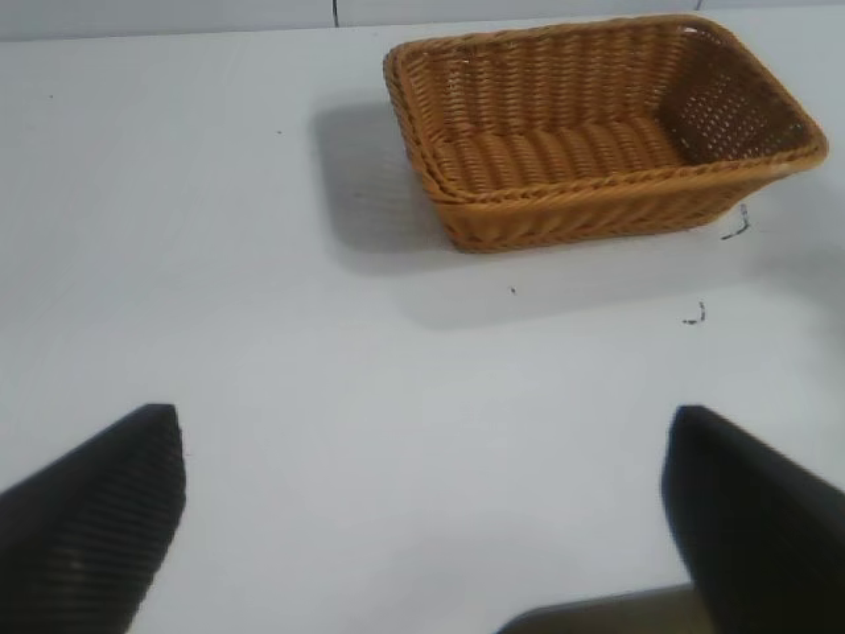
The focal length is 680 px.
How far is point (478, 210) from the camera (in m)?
0.386
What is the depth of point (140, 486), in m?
0.106
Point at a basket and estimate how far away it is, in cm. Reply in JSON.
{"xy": [594, 213], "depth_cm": 42.3}
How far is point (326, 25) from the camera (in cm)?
63.2
